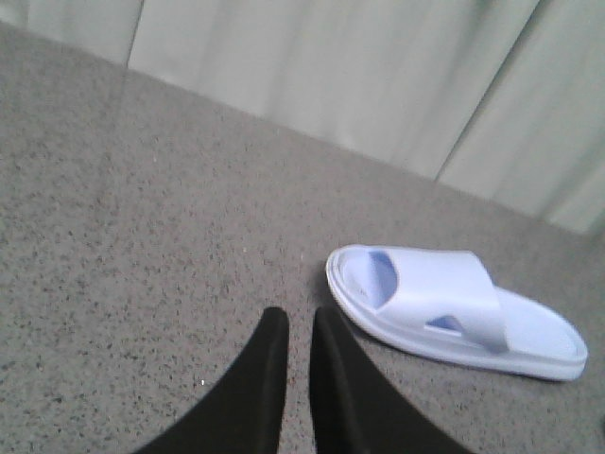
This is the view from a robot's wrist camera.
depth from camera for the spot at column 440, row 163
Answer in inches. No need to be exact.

The spot at column 440, row 163 sits about 26 in away.

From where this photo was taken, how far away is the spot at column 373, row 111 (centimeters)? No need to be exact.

I'd estimate 61 cm.

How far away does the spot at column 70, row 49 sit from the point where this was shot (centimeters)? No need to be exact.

54 cm or so.

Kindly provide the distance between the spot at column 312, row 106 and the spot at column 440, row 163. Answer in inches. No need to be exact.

About 8 in.

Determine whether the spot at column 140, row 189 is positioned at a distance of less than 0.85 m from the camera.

yes

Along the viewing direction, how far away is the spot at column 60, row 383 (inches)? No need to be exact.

Maybe 9 in.

